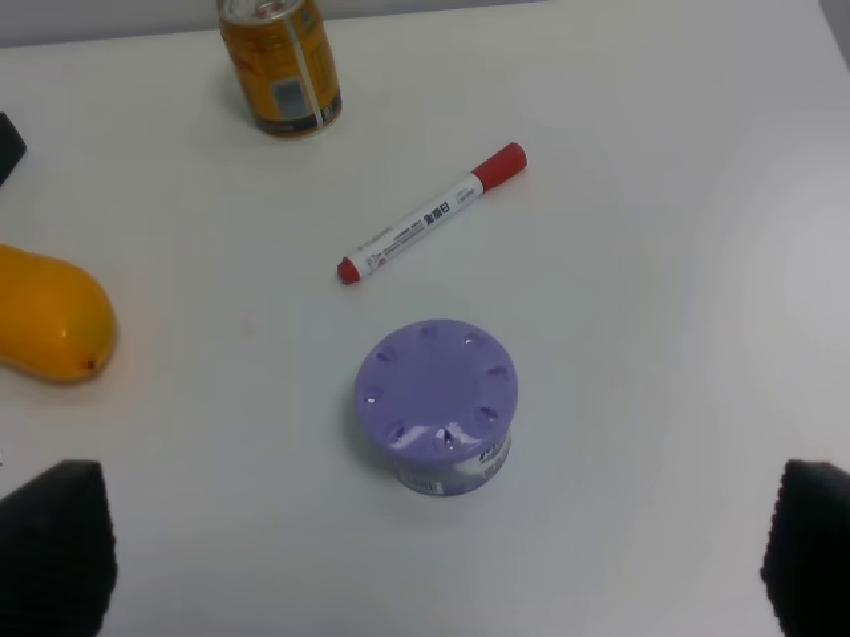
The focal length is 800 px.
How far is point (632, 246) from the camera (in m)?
0.46
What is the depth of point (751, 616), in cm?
33.5
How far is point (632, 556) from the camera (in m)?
0.35
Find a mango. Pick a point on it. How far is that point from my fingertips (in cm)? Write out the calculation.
Where the fingertips would meet: pixel (453, 528), depth ~ 12.0 cm
Mango: pixel (57, 317), depth ~ 41.9 cm
Forward = object depth - fingertip depth = 41.9 - 12.0 = 29.9 cm
Right of the fingertips ~ -19.4 cm
Down from the fingertips ~ -3.4 cm
Total distance = sqrt(forward**2 + right**2 + down**2) = sqrt(29.9**2 + (-19.4)**2 + (-3.4)**2) = 35.8 cm
